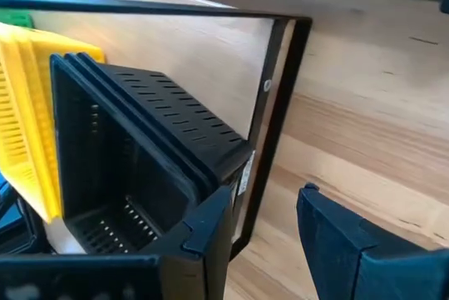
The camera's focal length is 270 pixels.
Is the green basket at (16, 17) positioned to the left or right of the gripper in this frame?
left
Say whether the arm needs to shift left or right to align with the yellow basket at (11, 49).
left
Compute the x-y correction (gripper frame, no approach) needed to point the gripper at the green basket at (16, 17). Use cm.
left: 25.1 centimeters and up: 8.9 centimeters
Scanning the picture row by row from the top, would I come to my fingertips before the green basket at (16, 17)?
no
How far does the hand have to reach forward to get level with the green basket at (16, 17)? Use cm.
22.2 centimeters
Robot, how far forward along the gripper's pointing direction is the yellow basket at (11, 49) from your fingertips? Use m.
0.086 meters
